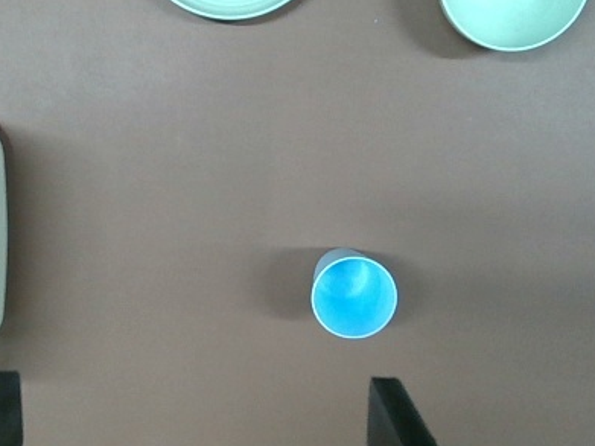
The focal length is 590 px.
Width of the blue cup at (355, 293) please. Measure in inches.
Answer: 3.3 in.
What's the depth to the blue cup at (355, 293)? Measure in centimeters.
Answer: 59.5 cm.
